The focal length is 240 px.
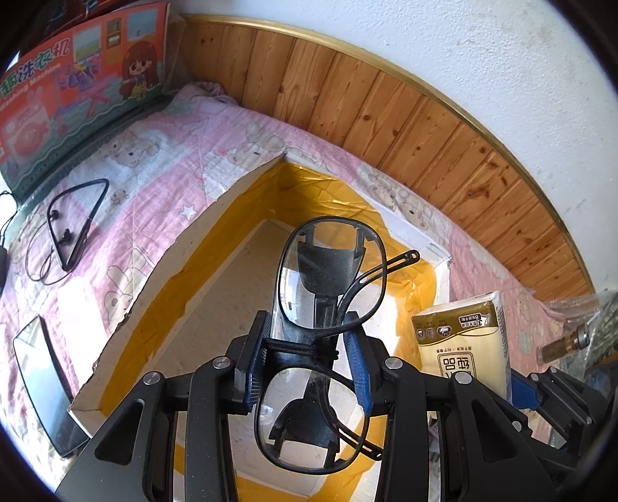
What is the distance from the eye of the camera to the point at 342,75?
36.3cm

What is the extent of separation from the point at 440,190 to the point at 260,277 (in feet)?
1.432

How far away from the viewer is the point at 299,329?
96 mm

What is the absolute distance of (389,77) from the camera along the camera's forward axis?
0.331m

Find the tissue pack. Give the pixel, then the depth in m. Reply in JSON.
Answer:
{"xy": [460, 348], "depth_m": 0.094}

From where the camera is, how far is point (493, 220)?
0.442 meters

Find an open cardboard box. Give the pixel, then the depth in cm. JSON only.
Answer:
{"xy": [183, 278], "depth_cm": 18.6}

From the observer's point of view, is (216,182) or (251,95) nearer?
(216,182)

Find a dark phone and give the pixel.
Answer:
[46, 386]

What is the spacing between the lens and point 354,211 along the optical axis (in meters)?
0.256

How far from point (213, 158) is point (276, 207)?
0.171 meters

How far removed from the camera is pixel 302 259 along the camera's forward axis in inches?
4.53

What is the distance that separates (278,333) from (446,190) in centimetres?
51.6

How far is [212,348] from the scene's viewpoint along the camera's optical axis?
22.6 centimetres

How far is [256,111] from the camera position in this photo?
48.7cm

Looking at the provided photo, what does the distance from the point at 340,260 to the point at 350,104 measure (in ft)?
1.405

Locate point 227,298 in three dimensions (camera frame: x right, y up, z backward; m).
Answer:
(-0.089, -0.048, -0.258)

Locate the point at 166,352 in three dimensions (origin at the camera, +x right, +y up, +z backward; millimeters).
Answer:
(-147, -102, -205)

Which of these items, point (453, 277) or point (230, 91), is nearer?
point (453, 277)

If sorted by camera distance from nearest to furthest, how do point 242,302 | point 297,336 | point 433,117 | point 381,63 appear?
point 297,336 < point 242,302 < point 381,63 < point 433,117
